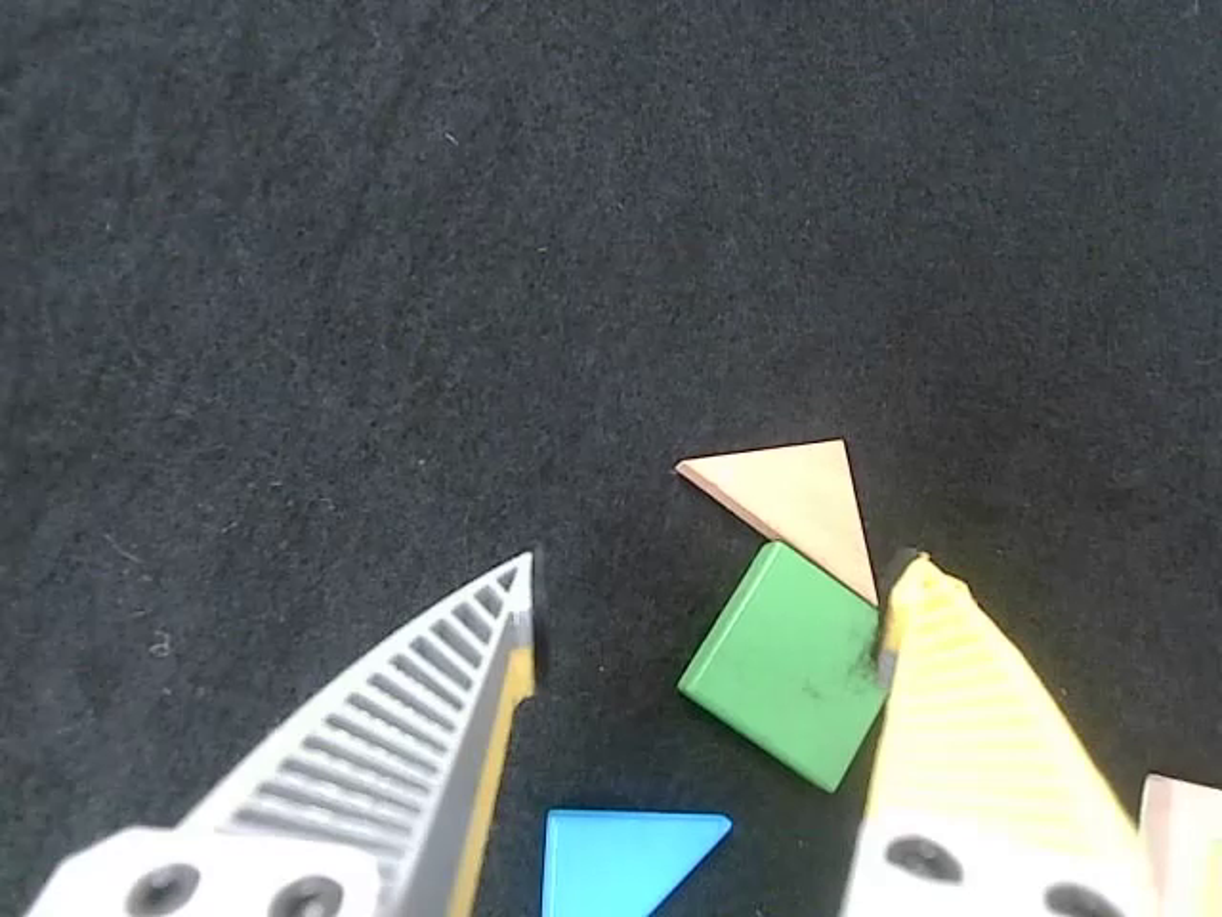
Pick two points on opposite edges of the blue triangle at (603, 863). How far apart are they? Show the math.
Physical size ≈ 2.9 cm
Edges: (543, 862), (698, 865)
Size in the image = √((698 - 543)² + (865 - 862)²) = 155 px
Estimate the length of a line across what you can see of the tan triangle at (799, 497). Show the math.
Physical size ≈ 2.5 cm
Edges: (773, 539), (835, 440)
Size in the image = √((835 - 773)² + (539 - 440)²) = 117 px
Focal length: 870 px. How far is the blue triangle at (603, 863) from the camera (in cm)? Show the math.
Depth = focal length × physical size / size in the image = 870 × 2.9 / 155 = 16.3 cm
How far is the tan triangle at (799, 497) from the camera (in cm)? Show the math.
Depth = focal length × physical size / size in the image = 870 × 2.5 / 117 = 18.6 cm
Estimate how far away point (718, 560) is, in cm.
17.6
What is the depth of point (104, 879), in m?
0.071
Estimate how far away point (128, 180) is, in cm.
17.2
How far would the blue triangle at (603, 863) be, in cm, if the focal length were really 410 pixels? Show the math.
Depth = focal length × physical size / size in the image = 410 × 2.9 / 155 = 7.7 cm
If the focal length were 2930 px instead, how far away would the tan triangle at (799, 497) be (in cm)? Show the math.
Depth = focal length × physical size / size in the image = 2930 × 2.5 / 117 = 62.6 cm
